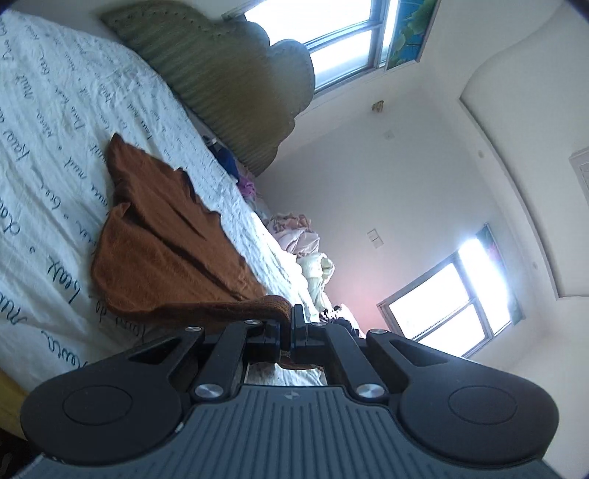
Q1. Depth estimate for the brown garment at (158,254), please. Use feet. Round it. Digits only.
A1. 1

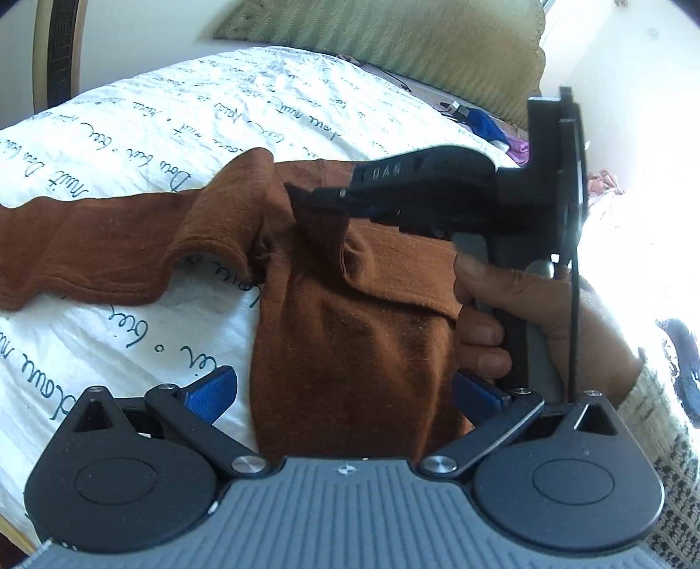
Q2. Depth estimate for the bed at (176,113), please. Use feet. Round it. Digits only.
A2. 1

